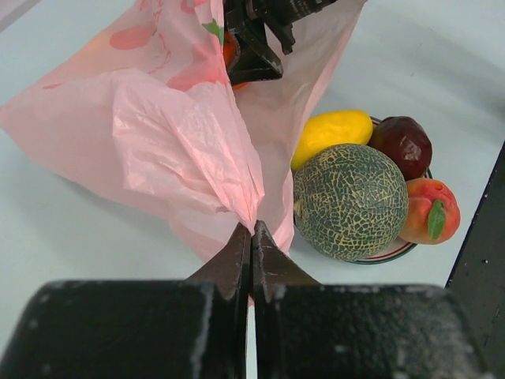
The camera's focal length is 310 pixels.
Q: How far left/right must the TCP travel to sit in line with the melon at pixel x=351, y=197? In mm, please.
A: My estimate is 88mm right.
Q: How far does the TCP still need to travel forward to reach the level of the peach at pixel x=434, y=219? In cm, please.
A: Approximately 10cm.
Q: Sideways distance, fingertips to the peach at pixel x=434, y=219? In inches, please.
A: From here, 7in right.
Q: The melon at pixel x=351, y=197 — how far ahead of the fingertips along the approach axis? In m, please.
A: Approximately 0.09m.
